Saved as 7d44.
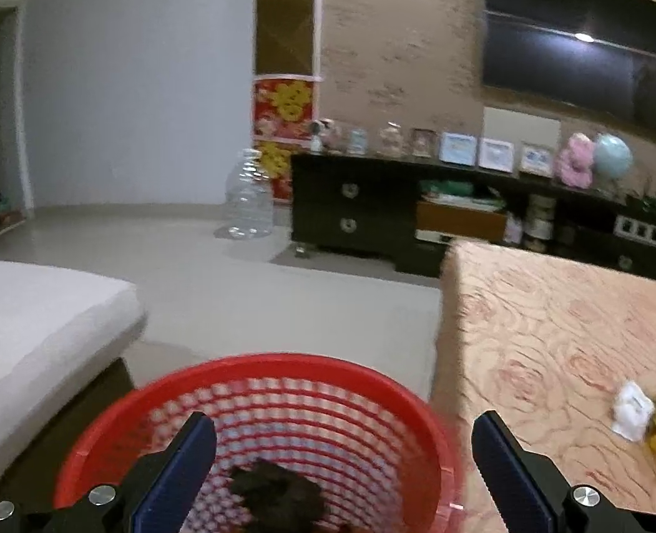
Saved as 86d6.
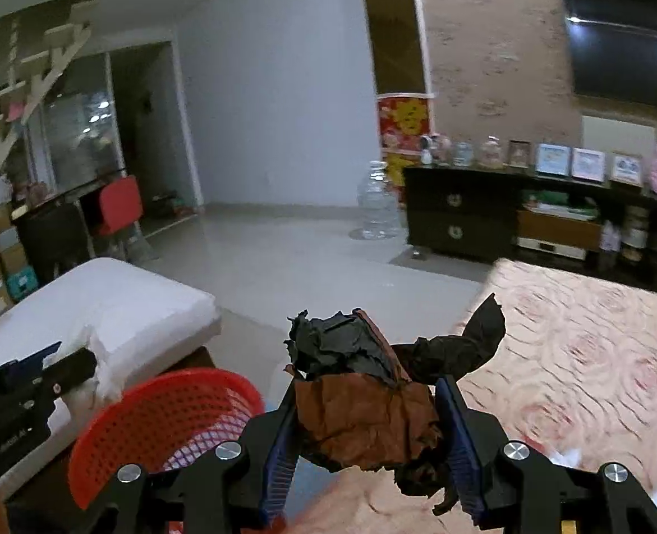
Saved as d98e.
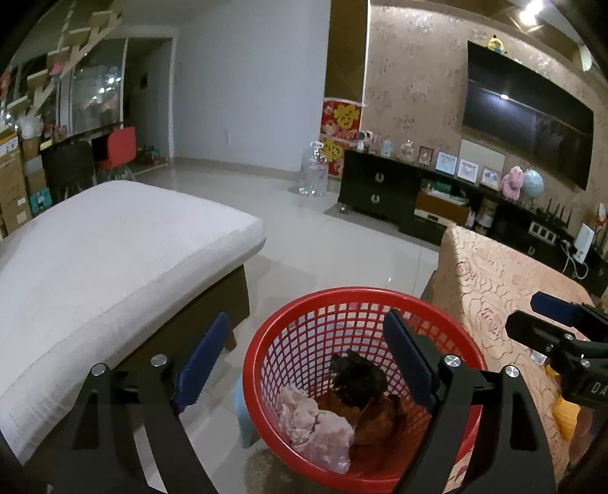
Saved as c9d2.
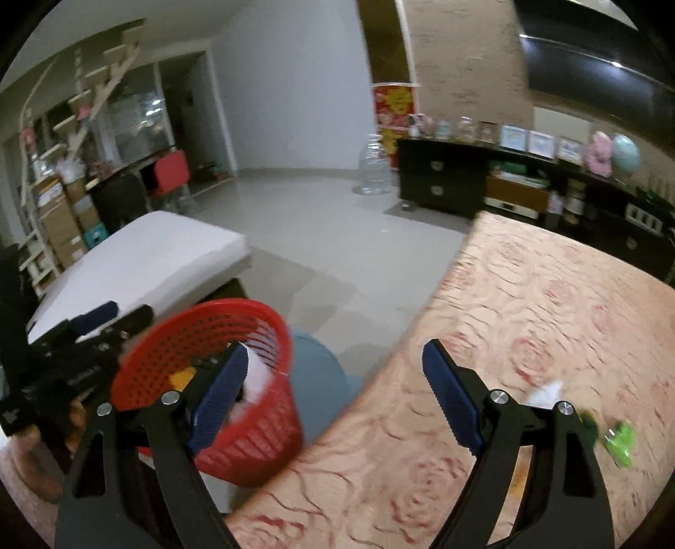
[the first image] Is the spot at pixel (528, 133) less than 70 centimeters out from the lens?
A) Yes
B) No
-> B
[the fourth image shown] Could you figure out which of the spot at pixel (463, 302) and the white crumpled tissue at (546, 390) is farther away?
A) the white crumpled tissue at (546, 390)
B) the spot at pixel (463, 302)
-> B
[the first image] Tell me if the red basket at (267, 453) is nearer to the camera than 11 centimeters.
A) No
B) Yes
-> A
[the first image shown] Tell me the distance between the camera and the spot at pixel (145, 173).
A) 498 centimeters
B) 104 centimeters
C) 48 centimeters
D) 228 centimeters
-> D
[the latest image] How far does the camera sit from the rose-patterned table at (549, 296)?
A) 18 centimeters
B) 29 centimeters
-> B
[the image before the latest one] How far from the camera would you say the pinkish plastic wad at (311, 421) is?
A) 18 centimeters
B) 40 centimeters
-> A
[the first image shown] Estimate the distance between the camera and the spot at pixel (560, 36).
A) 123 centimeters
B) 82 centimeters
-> A
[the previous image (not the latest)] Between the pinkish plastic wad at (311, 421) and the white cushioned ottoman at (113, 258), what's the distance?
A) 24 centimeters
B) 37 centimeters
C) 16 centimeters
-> B
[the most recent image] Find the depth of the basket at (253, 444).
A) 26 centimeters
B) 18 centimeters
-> B
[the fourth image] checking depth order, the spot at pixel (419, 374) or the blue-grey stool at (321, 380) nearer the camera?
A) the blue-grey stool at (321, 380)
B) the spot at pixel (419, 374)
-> B
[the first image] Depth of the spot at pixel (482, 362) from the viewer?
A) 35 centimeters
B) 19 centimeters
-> A
